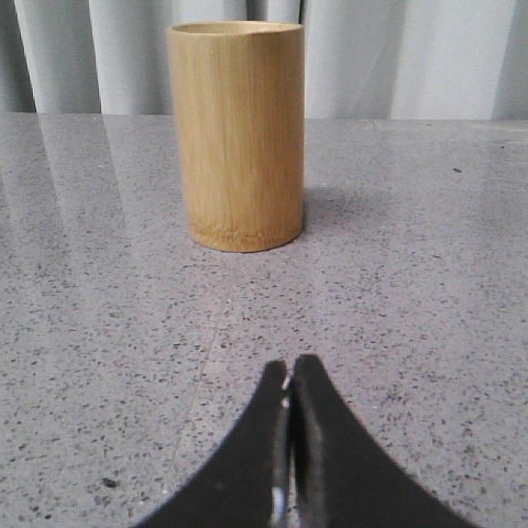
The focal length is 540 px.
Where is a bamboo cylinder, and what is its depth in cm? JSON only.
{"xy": [235, 134], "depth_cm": 30.8}
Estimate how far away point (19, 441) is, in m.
0.204
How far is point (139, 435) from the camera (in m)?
0.206
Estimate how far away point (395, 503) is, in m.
0.064
